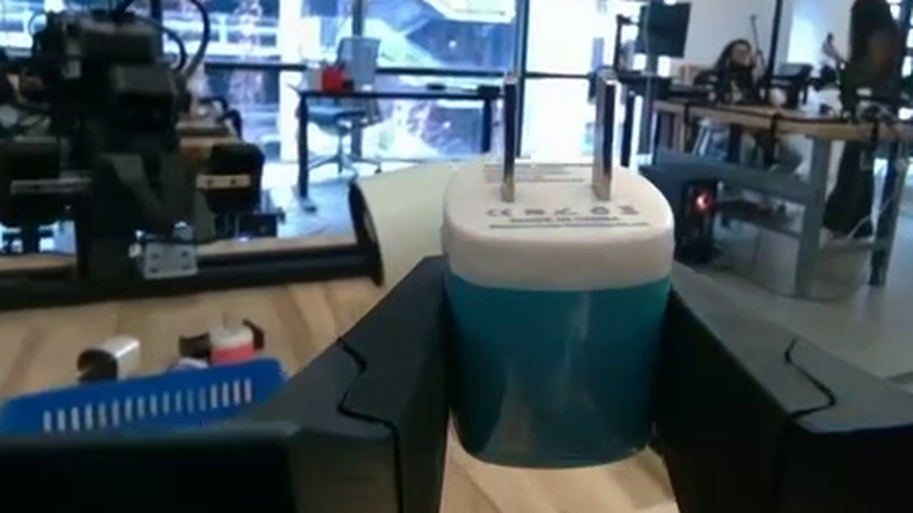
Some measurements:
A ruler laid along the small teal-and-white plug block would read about 4.3 cm.
